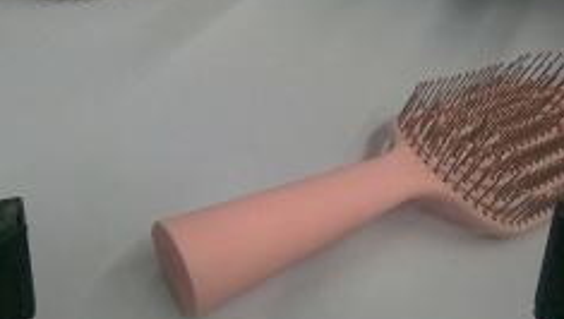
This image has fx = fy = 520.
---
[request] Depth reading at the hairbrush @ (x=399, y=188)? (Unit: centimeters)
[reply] Approximately 19.5 cm.
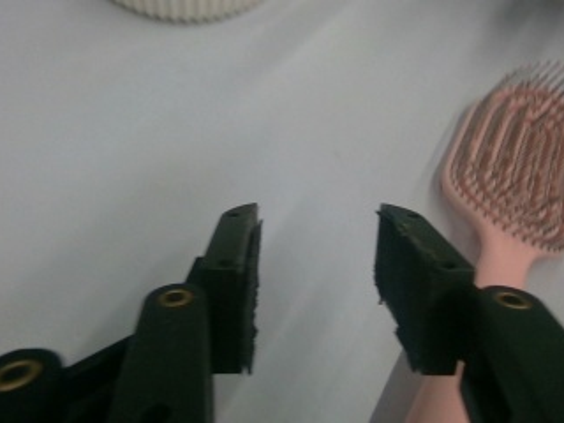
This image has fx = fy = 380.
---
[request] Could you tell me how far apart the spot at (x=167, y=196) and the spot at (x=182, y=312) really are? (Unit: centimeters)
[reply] Approximately 12.2 cm.
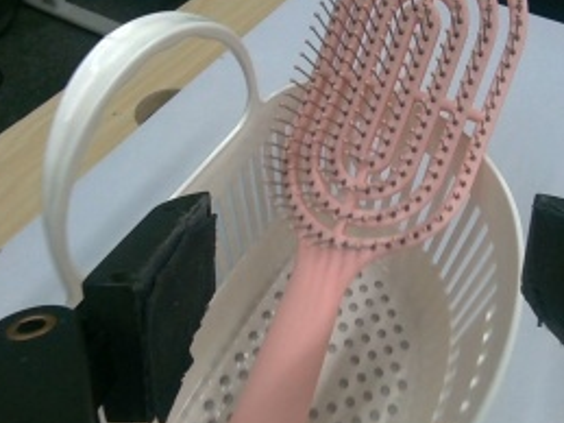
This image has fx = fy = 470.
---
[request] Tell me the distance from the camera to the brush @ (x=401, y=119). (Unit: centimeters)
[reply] Approximately 15.8 cm.
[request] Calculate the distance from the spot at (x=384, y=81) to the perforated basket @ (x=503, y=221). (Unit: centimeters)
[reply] Approximately 6.3 cm.
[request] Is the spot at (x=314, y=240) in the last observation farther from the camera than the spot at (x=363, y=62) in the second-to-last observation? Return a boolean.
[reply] False
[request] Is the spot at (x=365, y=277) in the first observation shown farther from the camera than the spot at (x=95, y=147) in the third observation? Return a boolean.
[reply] False
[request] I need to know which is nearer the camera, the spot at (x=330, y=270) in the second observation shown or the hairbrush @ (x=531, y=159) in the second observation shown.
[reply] The spot at (x=330, y=270) in the second observation shown.
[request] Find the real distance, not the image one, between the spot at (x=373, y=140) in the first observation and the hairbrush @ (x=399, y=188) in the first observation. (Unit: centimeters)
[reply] Approximately 5.0 cm.
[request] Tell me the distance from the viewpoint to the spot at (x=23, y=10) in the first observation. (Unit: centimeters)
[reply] Approximately 24.3 cm.
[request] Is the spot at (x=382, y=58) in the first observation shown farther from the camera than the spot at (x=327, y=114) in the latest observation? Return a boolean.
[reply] True
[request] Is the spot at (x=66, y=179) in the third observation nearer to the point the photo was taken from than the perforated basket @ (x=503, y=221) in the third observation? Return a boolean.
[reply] True
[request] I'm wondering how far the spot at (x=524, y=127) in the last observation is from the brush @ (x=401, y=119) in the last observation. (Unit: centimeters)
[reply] Approximately 20.8 cm.
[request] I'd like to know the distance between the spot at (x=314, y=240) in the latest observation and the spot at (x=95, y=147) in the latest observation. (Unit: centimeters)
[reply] Approximately 23.0 cm.
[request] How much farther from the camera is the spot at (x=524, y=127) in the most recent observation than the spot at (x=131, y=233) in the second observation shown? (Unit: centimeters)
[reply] 14.8 cm.
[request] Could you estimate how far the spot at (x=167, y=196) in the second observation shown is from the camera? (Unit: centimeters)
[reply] Approximately 18.1 cm.
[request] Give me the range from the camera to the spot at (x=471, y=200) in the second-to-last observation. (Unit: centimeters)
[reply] Approximately 18.3 cm.
